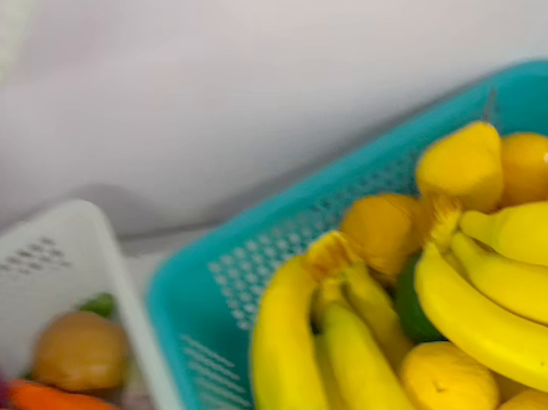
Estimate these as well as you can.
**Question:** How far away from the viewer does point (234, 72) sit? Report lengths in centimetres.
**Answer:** 39.5cm

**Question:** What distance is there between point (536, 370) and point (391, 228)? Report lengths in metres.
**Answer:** 0.125m

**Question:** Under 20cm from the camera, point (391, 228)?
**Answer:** no

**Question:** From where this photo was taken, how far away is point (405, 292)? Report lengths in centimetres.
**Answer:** 36.1cm

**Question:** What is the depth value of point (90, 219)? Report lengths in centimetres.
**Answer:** 40.5cm

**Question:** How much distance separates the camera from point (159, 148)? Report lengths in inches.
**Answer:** 17.7in

